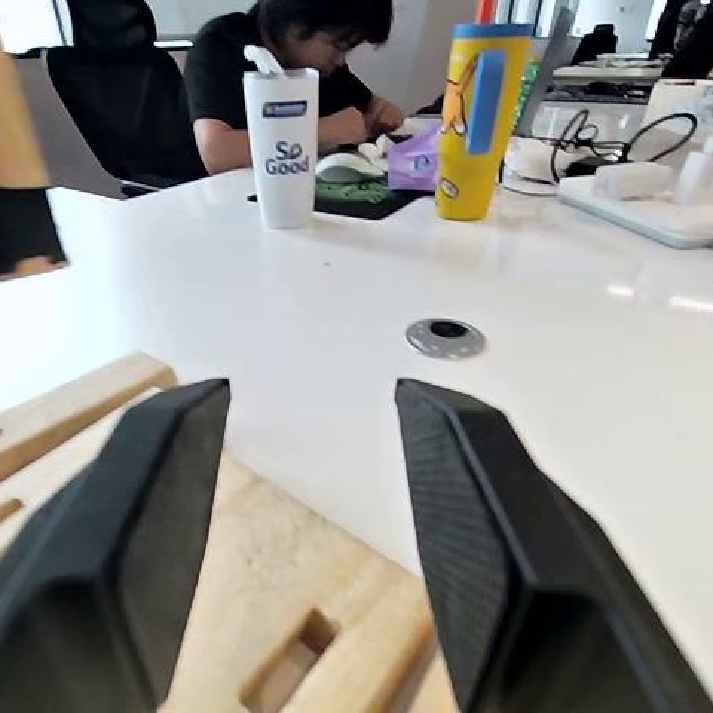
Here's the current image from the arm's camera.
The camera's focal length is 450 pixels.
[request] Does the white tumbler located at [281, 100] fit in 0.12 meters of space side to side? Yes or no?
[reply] yes
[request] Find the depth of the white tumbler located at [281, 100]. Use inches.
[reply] Looks like 19.6 inches.
